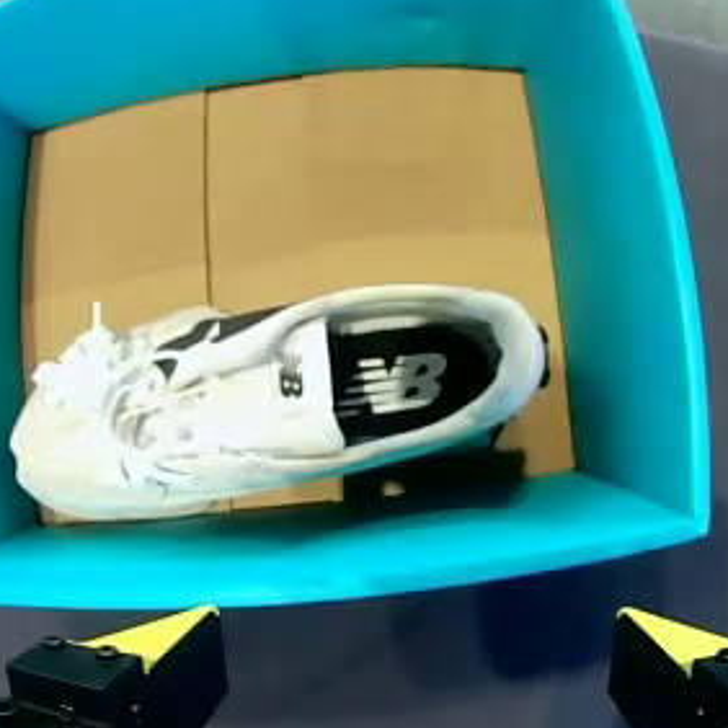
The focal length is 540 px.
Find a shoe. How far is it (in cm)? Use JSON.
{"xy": [187, 411], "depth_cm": 21.7}
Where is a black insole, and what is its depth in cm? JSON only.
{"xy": [404, 378], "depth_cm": 26.7}
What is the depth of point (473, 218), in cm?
31.3
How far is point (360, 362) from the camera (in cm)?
26.6
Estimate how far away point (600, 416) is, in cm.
27.8
